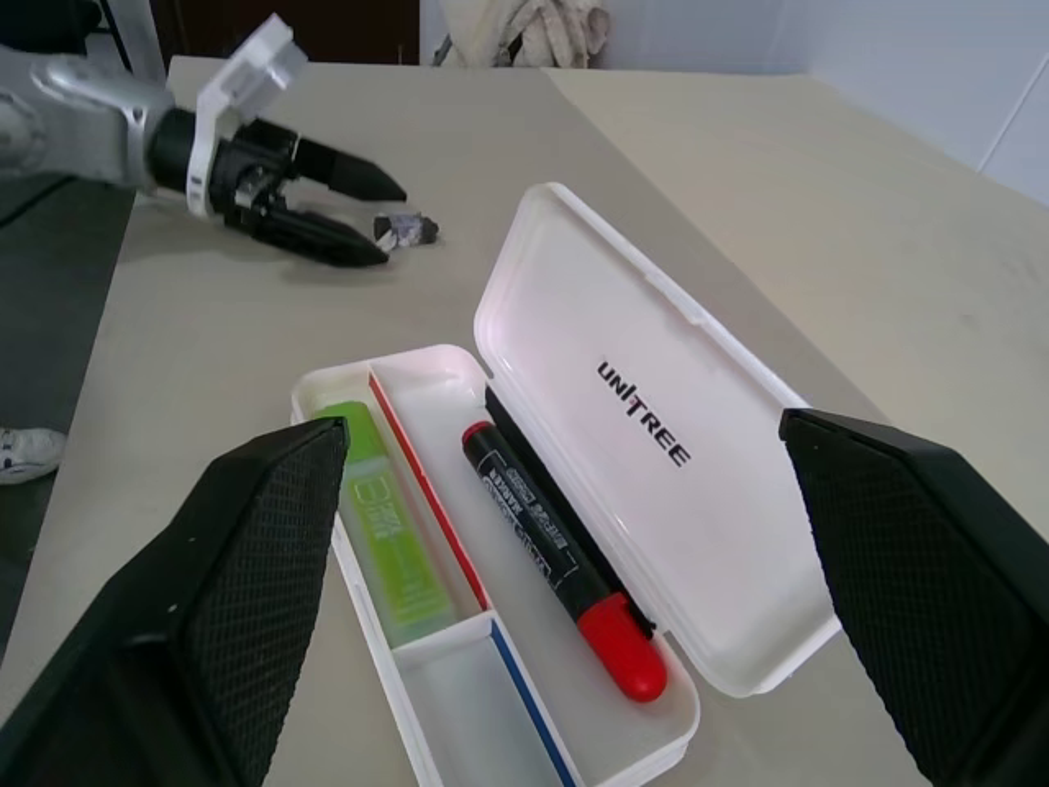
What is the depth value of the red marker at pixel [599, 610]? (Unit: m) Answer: 0.214 m.
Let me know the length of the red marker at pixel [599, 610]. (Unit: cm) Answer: 12.0 cm.
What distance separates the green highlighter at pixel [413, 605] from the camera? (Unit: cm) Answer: 21.1 cm.
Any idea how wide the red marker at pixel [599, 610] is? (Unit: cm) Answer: 1.6 cm.
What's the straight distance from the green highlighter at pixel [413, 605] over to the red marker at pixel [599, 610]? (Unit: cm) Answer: 6.1 cm.
